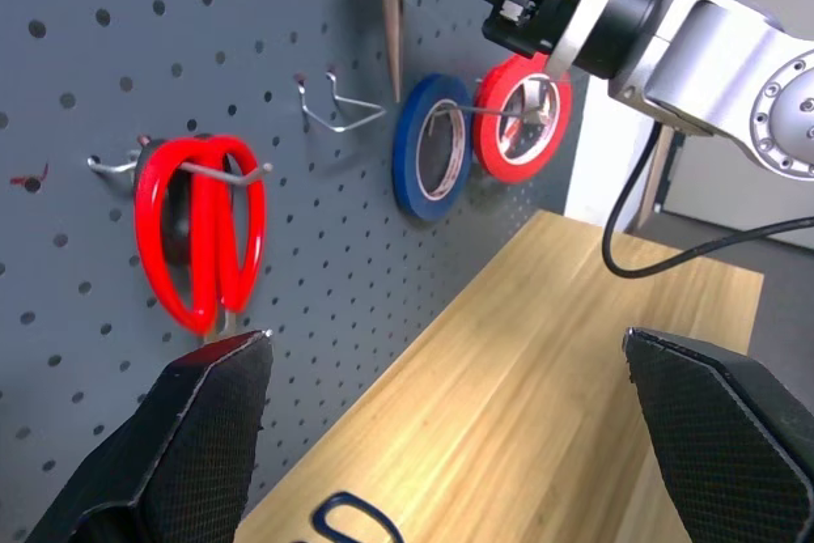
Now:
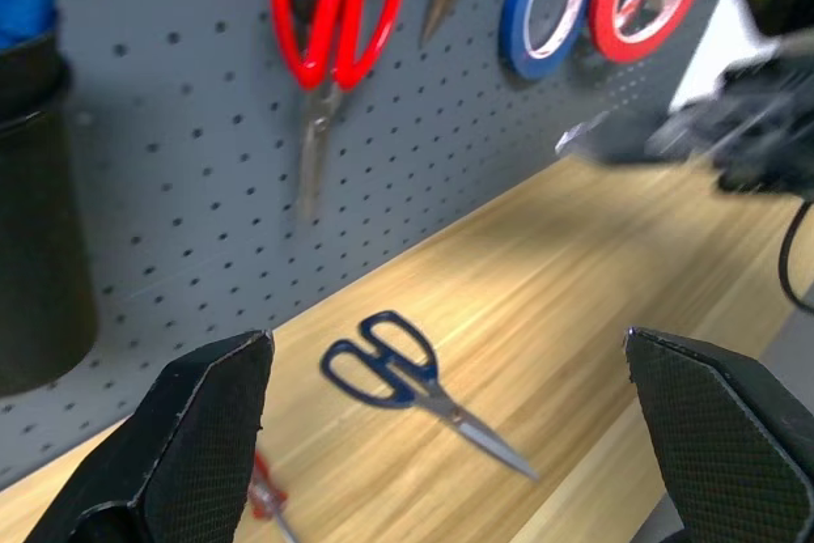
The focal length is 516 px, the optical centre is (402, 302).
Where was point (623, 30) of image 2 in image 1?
[510, 154]
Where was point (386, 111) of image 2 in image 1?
[293, 295]
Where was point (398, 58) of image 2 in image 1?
[294, 246]
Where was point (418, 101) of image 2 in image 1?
[325, 275]
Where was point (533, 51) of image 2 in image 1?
[430, 195]
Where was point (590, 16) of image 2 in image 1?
[476, 147]
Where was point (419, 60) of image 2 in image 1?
[317, 240]
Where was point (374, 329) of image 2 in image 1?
[329, 517]
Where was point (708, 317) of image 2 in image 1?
hidden
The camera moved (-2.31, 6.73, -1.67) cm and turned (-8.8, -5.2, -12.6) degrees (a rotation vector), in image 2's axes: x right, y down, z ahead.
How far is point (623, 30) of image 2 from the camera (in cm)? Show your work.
Same point in image 1: (510, 154)
Lens distortion: small
Corrected for the turn = (510, 154) rotated by (8.8, 5.2, 12.6) degrees = (609, 94)
Shift in y = 94 - 30 = 64 px
Pixels from centre = 94 - 302 = -208 px
Depth = (focal length × move down - pixels from centre × move ahead) / shift = (516 × 6.73 - (-208) × (-1.67)) / 64 = (3472.68 - 347.36) / 64 = 3125.32 / 64 = 48.8 cm
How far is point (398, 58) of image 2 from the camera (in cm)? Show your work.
Same point in image 1: (294, 246)
Lens distortion: small
Corrected for the turn = (294, 246) rotated by (8.8, 5.2, 12.6) degrees = (363, 148)
Shift in y = 148 - 58 = 90 px
Pixels from centre = 148 - 302 = -154 px
Depth = (focal length × move down - pixels from centre × move ahead) / shift = (516 × 6.73 - (-154) × (-1.67)) / 90 = (3472.68 - 257.18) / 90 = 3215.5 / 90 = 35.7 cm
